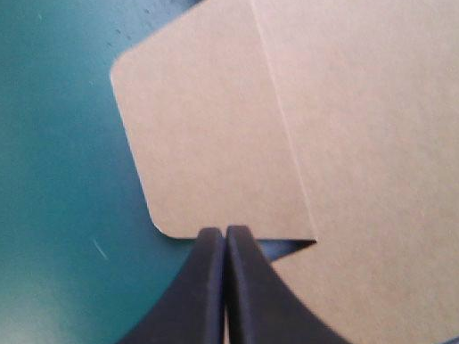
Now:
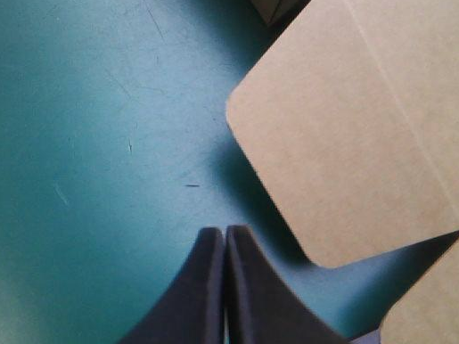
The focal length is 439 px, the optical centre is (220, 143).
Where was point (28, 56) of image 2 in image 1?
[67, 122]
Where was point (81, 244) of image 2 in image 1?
[121, 298]
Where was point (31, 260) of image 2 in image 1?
[77, 314]
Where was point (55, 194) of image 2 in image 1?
[96, 252]
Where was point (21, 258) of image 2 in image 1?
[69, 313]
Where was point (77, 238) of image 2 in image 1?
[117, 292]
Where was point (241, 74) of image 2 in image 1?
hidden
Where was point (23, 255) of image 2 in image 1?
[70, 309]
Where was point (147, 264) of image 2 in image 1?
hidden
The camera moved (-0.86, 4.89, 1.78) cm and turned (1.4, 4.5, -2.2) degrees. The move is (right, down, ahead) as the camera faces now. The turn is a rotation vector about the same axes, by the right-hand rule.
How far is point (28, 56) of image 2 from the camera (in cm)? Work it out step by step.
Same point in image 1: (67, 122)
Lens distortion: small
Corrected for the turn = (67, 122) rotated by (-1.4, -4.5, 2.2) degrees = (28, 126)
Parallax in y = 126 - 56 = 70 px
Pixels from centre = 126 - 143 = -17 px
Depth = (focal length * move down - pixels from centre * move ahead) / parallax = (439 * 4.89 - (-17) * 1.78) / 70 = (2146.71 - (-30.26)) / 70 = 2176.97 / 70 = 31.1 cm
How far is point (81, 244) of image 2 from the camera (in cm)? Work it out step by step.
Same point in image 1: (121, 298)
Lens distortion: small
Corrected for the turn = (121, 298) rotated by (-1.4, -4.5, 2.2) degrees = (77, 309)
Parallax in y = 309 - 244 = 65 px
Pixels from centre = 309 - 143 = 166 px
Depth = (focal length * move down - pixels from centre * move ahead) / parallax = (439 * 4.89 - 166 * 1.78) / 65 = (2146.71 - 295.48) / 65 = 1851.23 / 65 = 28.5 cm
